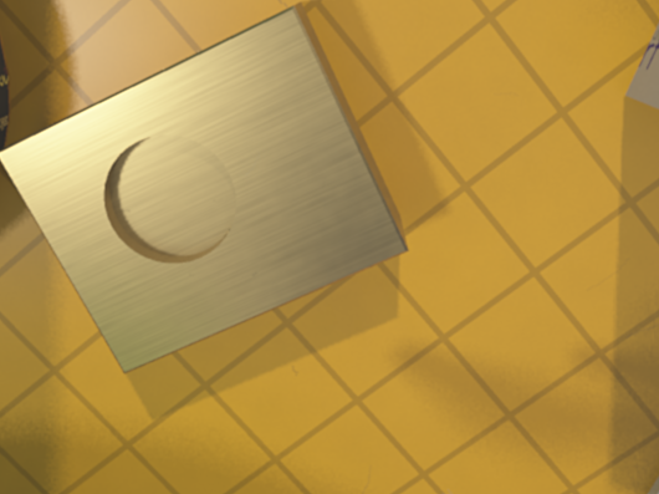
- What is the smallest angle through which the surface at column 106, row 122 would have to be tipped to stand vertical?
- 90 deg
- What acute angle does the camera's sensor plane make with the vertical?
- 71 deg
